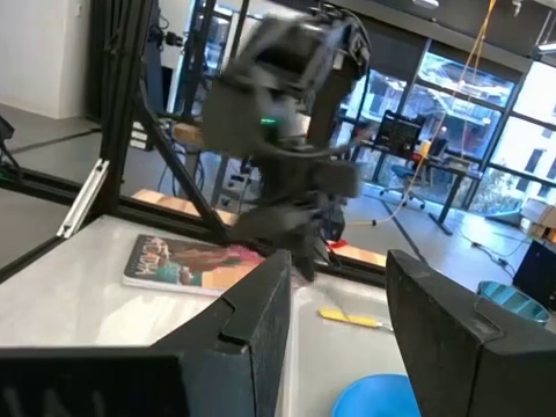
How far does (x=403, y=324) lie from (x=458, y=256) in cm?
374.6

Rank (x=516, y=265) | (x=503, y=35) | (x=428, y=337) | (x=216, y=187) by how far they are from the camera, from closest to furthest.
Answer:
(x=428, y=337), (x=216, y=187), (x=516, y=265), (x=503, y=35)

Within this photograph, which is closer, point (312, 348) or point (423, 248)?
point (312, 348)

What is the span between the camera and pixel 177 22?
3401 mm

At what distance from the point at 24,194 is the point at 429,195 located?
4349 mm

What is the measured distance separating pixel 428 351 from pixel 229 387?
0.04m

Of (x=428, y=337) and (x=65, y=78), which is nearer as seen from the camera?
(x=428, y=337)

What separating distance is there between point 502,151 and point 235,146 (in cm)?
498.9

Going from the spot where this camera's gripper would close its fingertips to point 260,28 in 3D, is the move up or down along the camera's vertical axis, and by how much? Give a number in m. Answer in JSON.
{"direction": "up", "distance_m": 0.186}

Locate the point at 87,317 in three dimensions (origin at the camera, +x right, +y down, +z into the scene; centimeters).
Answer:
(-22.9, 13.3, 47.9)

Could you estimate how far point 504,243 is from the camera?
4.23 m

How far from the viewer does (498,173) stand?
14.692 feet

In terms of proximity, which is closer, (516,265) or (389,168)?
(516,265)

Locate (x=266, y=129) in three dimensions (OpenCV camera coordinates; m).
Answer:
(-0.009, -0.067, 0.322)

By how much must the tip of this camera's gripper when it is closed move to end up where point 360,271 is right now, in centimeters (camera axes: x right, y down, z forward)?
(15.3, 11.3, 66.8)

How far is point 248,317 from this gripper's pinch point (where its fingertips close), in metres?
0.05

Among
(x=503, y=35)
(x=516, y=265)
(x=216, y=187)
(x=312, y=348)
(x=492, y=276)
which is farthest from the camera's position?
(x=503, y=35)

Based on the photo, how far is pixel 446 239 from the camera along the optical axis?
3813mm

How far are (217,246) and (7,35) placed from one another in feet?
13.16

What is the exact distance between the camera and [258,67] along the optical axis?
345 millimetres

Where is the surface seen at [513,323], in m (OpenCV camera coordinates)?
(0.040, 0.020, 0.061)

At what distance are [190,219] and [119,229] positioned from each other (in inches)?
5.29

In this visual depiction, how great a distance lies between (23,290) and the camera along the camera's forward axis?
498 millimetres

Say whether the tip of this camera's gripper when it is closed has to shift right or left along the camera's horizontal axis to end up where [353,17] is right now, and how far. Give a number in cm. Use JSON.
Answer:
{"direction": "right", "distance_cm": 8.1}

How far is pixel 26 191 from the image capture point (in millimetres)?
736

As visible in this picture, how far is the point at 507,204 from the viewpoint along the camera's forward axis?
15.043ft

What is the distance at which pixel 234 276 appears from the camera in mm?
640
